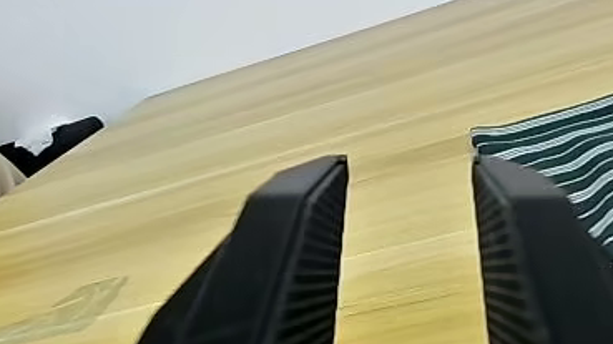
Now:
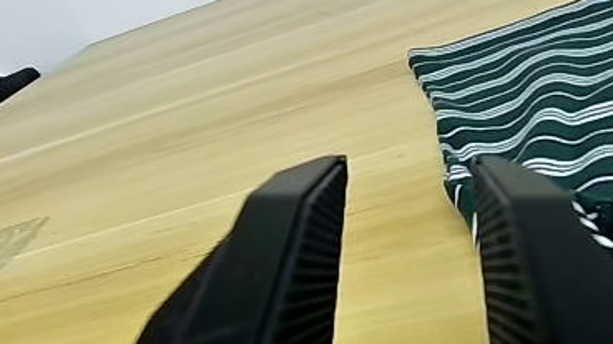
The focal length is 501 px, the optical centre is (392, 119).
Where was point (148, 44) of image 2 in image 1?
[209, 100]
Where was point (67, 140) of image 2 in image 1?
[137, 196]
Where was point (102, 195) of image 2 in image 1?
[178, 258]
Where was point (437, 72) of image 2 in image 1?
[501, 153]
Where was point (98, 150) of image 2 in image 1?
[169, 209]
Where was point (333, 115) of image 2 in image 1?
[400, 191]
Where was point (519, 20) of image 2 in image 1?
[578, 104]
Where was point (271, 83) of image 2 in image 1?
[335, 152]
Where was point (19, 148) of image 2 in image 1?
[90, 201]
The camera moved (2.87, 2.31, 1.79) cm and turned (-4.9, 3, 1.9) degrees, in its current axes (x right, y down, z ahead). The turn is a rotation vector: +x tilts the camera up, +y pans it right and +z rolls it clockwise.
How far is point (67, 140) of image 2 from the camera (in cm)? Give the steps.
Match in image 1: (137, 196)
Lens distortion: small
Corrected for the turn = (137, 196) rotated by (4.9, -3, -1.9) degrees = (108, 163)
Parallax in x = 108 − 67 = 41 px
Pixels from centre = 108 − 392 = -284 px
Depth = (focal length × move right − pixels from centre × move ahead) ÷ parallax = (501 × 2.87 − (-284) × 1.79) ÷ 41 = (1437.87 − (-508.36)) ÷ 41 = 1946.23 ÷ 41 = 47.5 cm
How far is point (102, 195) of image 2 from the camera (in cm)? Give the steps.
Match in image 1: (178, 258)
Lens distortion: small
Corrected for the turn = (178, 258) rotated by (4.9, -3, -1.9) degrees = (155, 223)
Parallax in x = 155 − 102 = 53 px
Pixels from centre = 155 − 392 = -237 px
Depth = (focal length × move right − pixels from centre × move ahead) ÷ parallax = (501 × 2.87 − (-237) × 1.79) ÷ 53 = (1437.87 − (-424.23)) ÷ 53 = 1862.1 ÷ 53 = 35.1 cm
